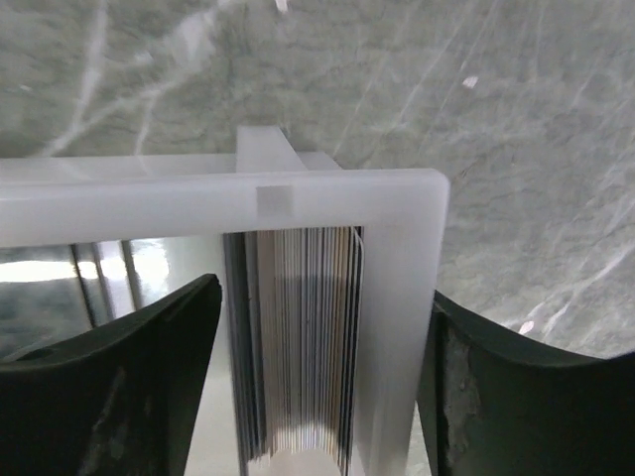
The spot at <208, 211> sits 7 centimetres from the camera.
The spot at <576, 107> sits 16 centimetres from the camera.
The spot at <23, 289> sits 15 centimetres from the camera.
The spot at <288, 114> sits 14 centimetres from the camera.
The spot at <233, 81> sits 13 centimetres from the camera.
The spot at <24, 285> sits 15 centimetres from the camera.
